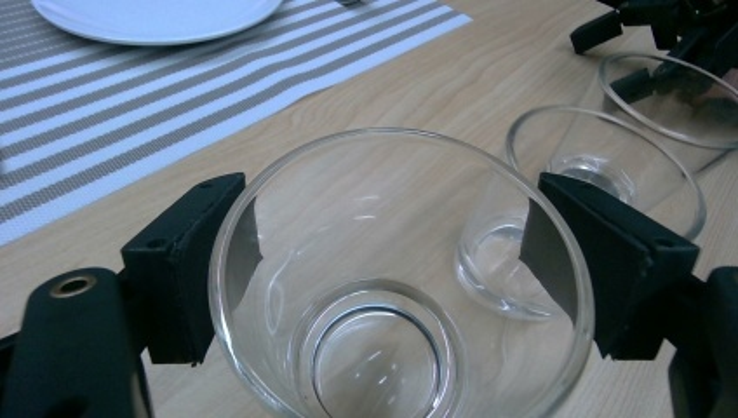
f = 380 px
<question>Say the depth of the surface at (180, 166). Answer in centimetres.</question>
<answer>The camera is 22.9 cm from the surface at (180, 166).</answer>
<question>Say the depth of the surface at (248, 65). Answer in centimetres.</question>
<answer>The camera is 29.8 cm from the surface at (248, 65).</answer>
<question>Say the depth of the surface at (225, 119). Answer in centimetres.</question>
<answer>The camera is 25.8 cm from the surface at (225, 119).</answer>
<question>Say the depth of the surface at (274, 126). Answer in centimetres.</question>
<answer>The camera is 26.0 cm from the surface at (274, 126).</answer>
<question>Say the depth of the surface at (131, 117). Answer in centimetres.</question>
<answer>The camera is 24.9 cm from the surface at (131, 117).</answer>
